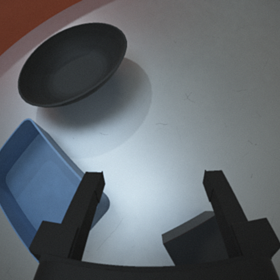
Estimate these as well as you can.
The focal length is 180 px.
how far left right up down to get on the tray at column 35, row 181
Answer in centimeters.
left 14.4cm, down 4.3cm
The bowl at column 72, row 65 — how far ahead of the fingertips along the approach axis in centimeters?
17.3cm
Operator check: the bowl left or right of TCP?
left
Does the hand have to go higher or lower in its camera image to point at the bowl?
up
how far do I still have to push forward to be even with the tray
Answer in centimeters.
4.0cm
